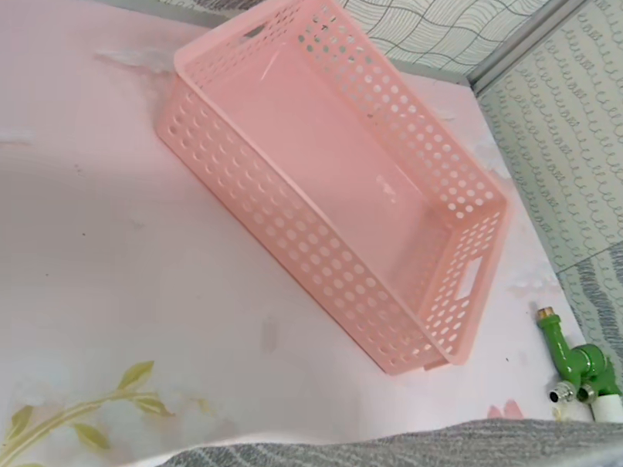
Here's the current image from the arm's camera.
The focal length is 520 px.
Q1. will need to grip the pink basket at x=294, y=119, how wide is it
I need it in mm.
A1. about 341 millimetres

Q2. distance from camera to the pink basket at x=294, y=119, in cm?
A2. about 57 centimetres

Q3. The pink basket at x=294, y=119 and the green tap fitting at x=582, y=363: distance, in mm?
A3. about 454 millimetres

